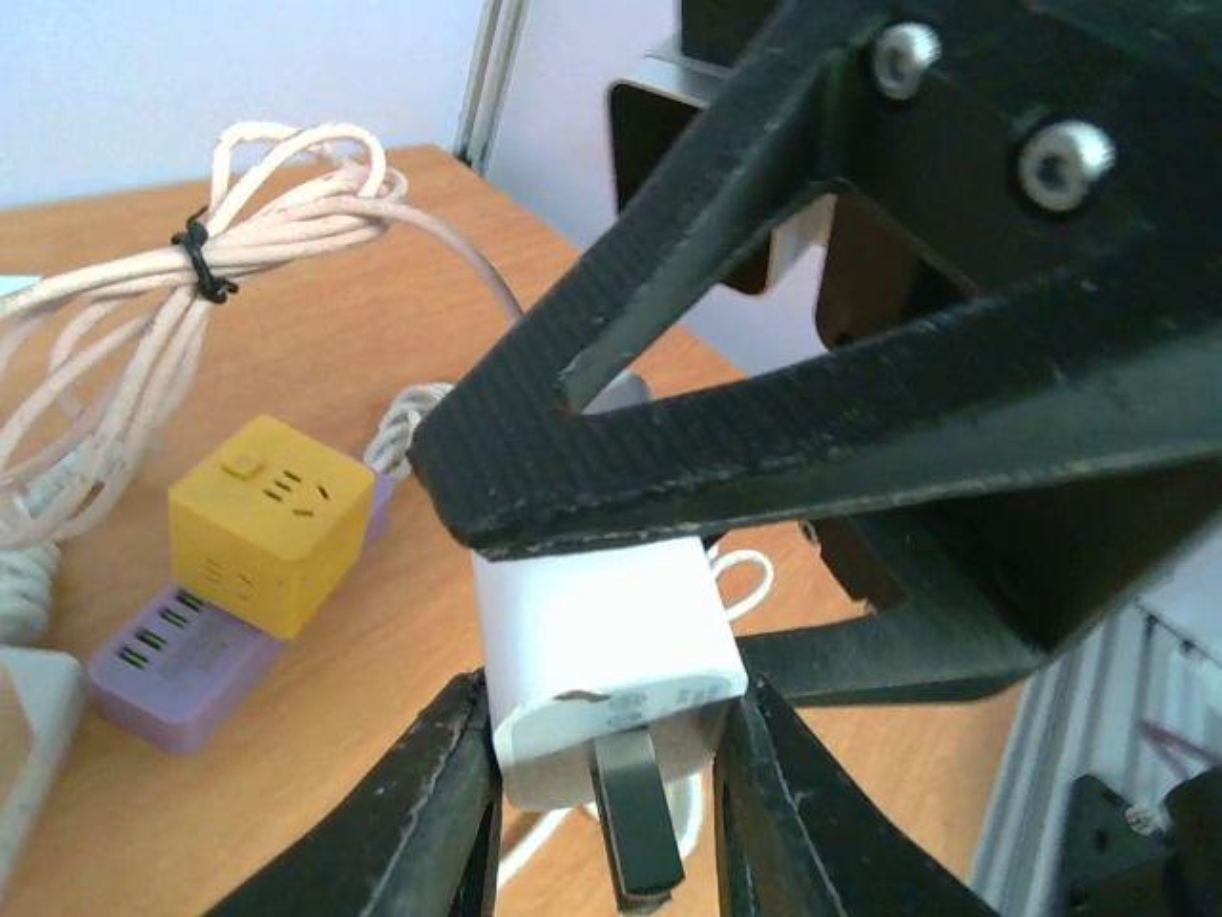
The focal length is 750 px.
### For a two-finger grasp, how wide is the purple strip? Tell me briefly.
The width of the purple strip is 5.5 cm.

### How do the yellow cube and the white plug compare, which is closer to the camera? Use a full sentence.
Between the white plug and the yellow cube, the nearer to the camera turns out to be the white plug.

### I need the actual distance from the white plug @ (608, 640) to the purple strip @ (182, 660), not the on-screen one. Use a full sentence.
As the crow flies, the white plug to the purple strip is 28.8 cm.

